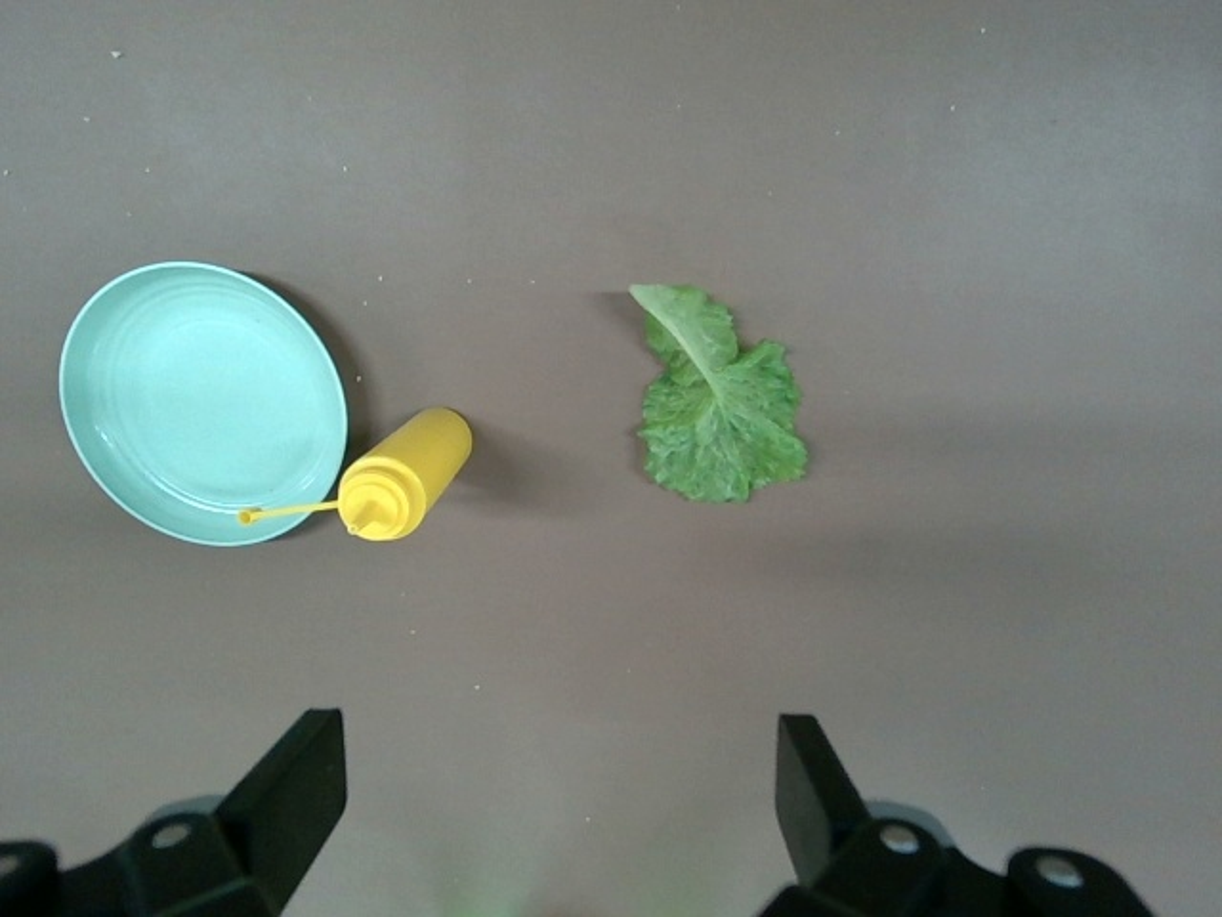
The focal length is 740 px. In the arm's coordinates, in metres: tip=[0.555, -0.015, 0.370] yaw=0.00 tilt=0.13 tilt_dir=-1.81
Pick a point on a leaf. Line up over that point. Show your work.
Leaf: pixel (718, 438)
Spot straight below the gripper: (611, 419)
Error right in the picture ≈ 0.074 m
Error up in the picture ≈ -0.012 m
Picture right, in the arm's axes = (cos(yaw), sin(yaw)) = (cos(0.00), sin(0.00)) = (1.000, 0.000)
Picture up, in the arm's axes = (-sin(yaw), cos(yaw)) = (0.000, 1.000)
Move = error right × picture right + error up × picture up = 0.074 × (1.000, 0.000) + (-0.012) × (0.000, 1.000) = (0.074, -0.012) m
New position = tip + move = (0.555, -0.015) + (0.074, -0.012) = (0.629, -0.027) m
Length of the move = √(0.074² + (-0.012)²) = 0.075 m
Lined up before the move (within 0.02 m)? 0.075 ≥ 0.02, so no
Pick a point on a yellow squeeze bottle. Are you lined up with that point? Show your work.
Yellow squeeze bottle: pixel (392, 486)
Spot straight below the gripper: (611, 419)
Error right in the picture ≈ -0.112 m
Error up in the picture ≈ -0.008 m
Picture right, in the arm's axes = (cos(yaw), sin(yaw)) = (cos(0.00), sin(0.00)) = (1.000, 0.000)
Picture up, in the arm's axes = (-sin(yaw), cos(yaw)) = (0.000, 1.000)
Move = error right × picture right + error up × picture up = -0.112 × (1.000, 0.000) + (-0.008) × (0.000, 1.000) = (-0.112, -0.008) m
New position = tip + move = (0.555, -0.015) + (-0.112, -0.008) = (0.443, -0.023) m
Length of the move = √((-0.112)² + (-0.008)²) = 0.112 m
Lined up (within 0.02 m)? 0.112 ≥ 0.02, so no
